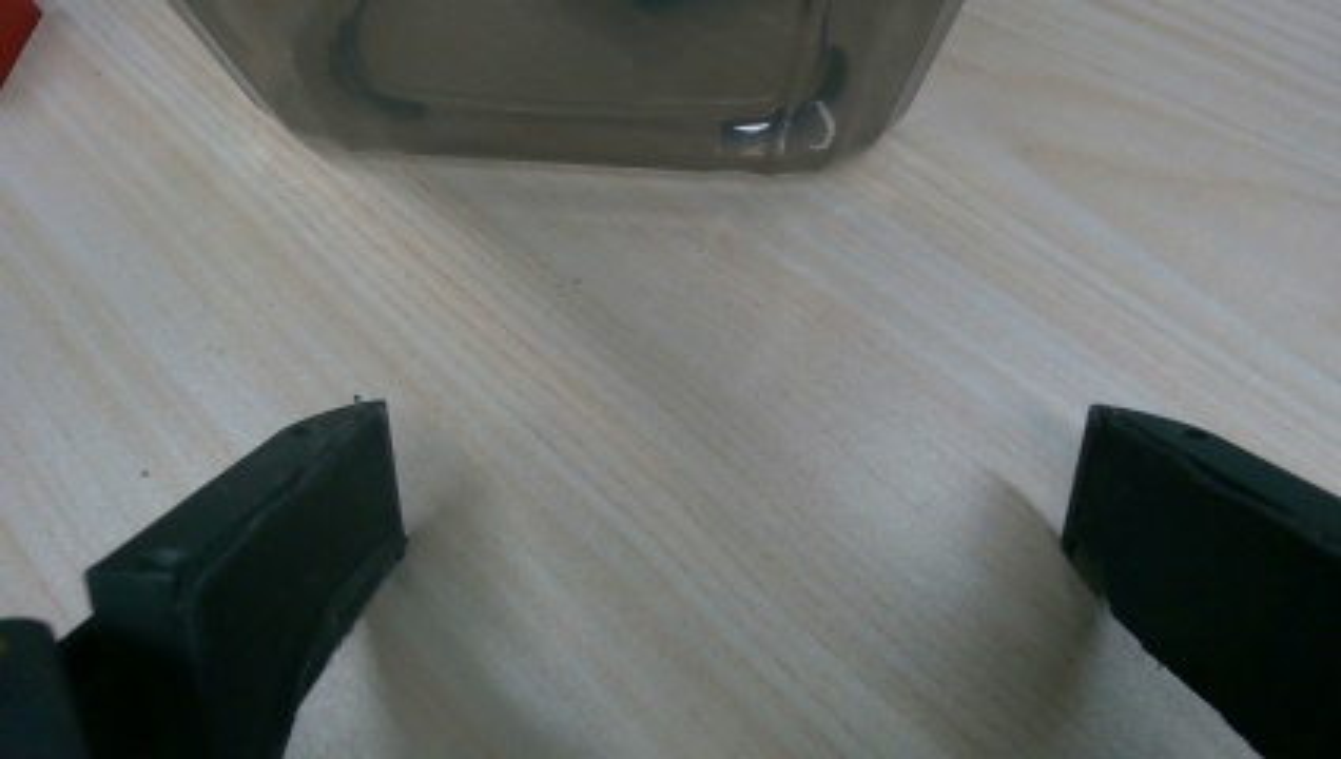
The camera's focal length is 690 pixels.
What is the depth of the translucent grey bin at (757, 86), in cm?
14.0
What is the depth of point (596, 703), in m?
0.09
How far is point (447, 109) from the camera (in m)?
0.14
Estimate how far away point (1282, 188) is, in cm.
12.7
